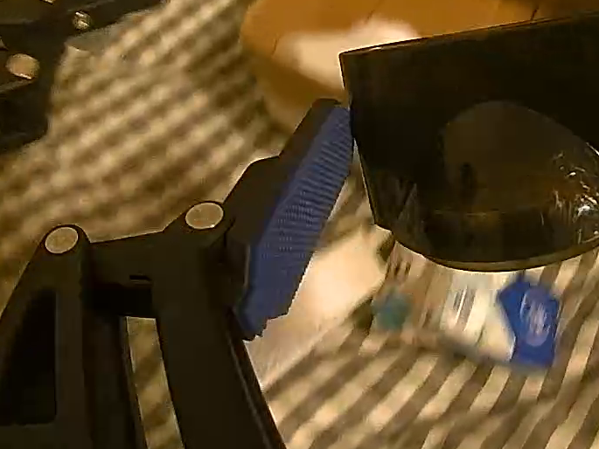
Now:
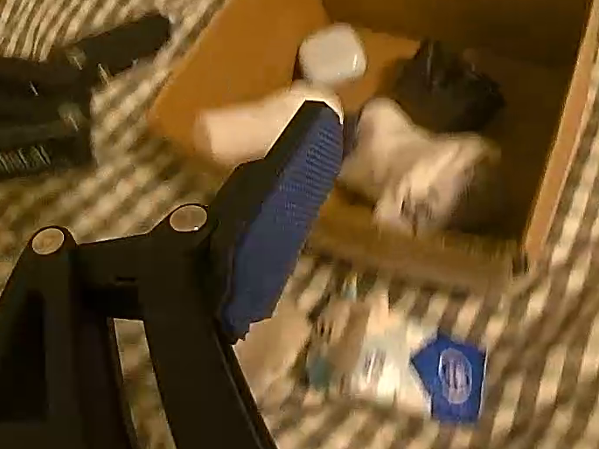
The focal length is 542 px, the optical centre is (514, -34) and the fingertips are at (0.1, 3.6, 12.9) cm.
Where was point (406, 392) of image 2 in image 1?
[492, 330]
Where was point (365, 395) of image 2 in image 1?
[452, 332]
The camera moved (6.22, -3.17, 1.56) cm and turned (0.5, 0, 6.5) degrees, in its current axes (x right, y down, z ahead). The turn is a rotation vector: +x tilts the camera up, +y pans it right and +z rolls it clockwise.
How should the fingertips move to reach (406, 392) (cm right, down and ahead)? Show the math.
In image 1: (492, 330)
Lens distortion: too large to triangulate
Estimated depth: about 19.9 cm
Right of the camera: about -5.3 cm
Down from the camera: about 20.8 cm
From the fingertips = (right, down, depth) - fingertips = (-5.3, 20.8, 19.9) - (0.1, 3.6, 12.9) = (-5.4, 17.2, 7.0) cm
Between the fingers? no
